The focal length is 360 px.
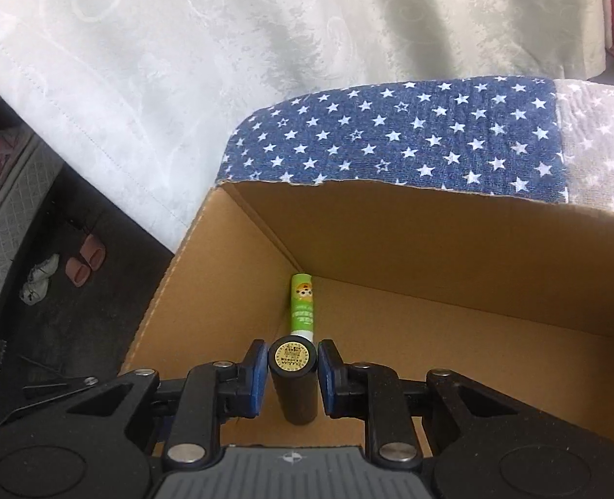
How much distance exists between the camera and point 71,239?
155.4 cm

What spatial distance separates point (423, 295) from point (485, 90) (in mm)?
218

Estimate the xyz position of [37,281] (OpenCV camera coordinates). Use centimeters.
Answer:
(-137.9, 15.1, 147.6)

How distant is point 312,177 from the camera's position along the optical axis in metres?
0.331

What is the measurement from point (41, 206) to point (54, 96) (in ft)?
5.360

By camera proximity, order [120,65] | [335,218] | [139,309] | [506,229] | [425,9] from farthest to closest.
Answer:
[139,309] > [425,9] > [120,65] > [335,218] > [506,229]

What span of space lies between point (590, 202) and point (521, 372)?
133mm

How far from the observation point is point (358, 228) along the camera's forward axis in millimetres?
186

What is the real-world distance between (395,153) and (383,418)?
0.880 feet

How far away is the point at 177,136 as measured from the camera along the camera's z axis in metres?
0.355

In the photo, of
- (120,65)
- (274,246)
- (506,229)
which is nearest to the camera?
(506,229)

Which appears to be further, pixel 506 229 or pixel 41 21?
pixel 41 21

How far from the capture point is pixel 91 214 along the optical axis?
5.190 feet

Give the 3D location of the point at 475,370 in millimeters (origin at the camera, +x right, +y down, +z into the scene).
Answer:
(101, 71, 191)

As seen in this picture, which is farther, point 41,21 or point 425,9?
point 425,9

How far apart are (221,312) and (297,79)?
15.22 inches

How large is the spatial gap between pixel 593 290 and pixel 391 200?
0.109 meters

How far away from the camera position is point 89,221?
1.561 m

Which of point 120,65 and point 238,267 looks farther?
point 120,65

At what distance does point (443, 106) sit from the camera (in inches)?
12.09

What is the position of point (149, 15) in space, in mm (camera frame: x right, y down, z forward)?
(-153, -235, 280)

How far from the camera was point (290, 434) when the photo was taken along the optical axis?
21.5 cm

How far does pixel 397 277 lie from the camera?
21.7 cm
